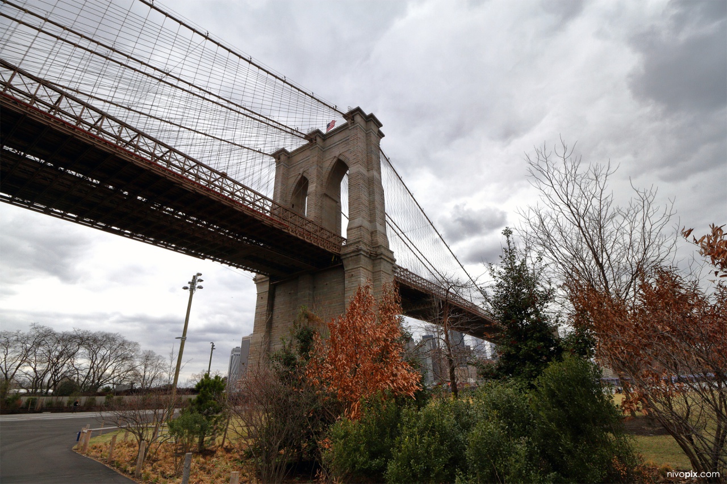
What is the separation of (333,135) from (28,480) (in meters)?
20.6

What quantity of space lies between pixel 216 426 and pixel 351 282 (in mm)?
7979

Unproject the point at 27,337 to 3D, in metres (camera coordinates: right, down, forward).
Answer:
(-36.40, 10.40, 36.78)

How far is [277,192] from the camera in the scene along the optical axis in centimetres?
2392

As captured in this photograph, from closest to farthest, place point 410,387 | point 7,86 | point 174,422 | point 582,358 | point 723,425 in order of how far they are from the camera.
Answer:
point 723,425, point 582,358, point 410,387, point 7,86, point 174,422

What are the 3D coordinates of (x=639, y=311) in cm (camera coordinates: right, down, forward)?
(434, 110, 534)

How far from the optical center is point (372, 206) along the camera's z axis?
64.1 feet

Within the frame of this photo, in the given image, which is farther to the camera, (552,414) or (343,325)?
(343,325)

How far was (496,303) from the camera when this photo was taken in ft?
29.3

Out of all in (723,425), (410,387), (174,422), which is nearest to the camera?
(723,425)

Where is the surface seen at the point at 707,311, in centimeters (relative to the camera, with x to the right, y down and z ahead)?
(479, 96, 472)

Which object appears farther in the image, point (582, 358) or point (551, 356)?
point (551, 356)

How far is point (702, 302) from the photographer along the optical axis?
15.3 ft

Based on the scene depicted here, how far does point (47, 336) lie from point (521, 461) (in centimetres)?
5070

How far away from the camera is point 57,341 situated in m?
38.2

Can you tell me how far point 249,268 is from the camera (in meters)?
18.2

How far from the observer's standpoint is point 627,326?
4.91m

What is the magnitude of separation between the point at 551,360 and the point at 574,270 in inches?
84.7

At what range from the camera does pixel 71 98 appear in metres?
8.93

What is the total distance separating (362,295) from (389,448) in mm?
3126

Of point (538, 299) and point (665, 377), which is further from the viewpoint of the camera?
point (538, 299)

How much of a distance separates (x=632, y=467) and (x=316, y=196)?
19057mm

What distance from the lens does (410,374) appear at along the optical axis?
22.2 feet
